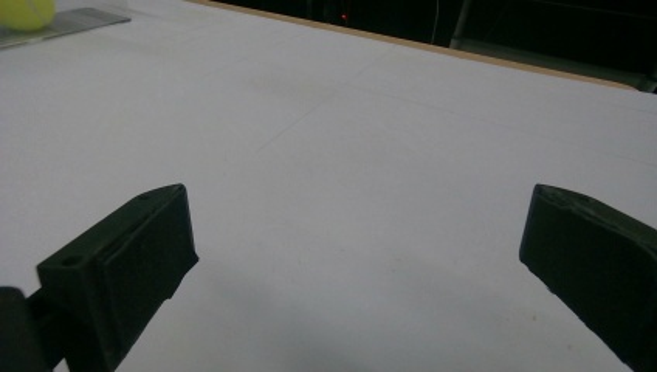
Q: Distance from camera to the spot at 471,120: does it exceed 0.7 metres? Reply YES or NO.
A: NO
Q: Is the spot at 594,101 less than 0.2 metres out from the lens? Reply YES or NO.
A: NO
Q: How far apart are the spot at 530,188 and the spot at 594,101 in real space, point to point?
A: Straight line: 19.5 centimetres.
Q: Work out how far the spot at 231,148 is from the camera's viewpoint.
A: Approximately 22.9 centimetres.
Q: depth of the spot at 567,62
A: About 137.2 centimetres.
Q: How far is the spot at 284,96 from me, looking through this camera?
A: It's about 29.4 centimetres away.
